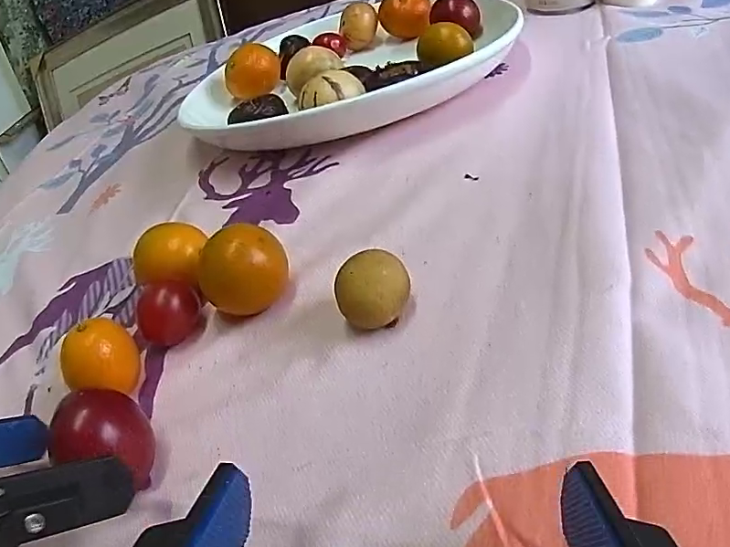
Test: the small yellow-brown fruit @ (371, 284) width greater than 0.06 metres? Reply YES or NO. NO.
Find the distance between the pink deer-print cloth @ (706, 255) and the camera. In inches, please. About 7.3 inches.
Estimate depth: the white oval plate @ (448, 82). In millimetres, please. About 289 millimetres.
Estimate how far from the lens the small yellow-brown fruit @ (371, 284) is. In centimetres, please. About 19.5 centimetres.
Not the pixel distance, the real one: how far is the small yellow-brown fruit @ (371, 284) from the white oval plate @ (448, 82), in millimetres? About 156 millimetres.
